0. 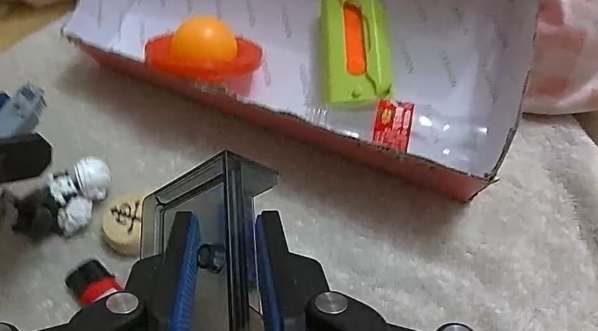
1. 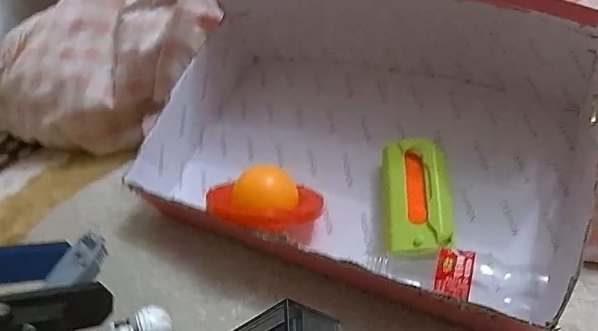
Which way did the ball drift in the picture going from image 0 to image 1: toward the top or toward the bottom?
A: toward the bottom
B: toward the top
A
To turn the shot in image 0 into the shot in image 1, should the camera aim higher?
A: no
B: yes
B
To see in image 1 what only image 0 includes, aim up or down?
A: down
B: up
A
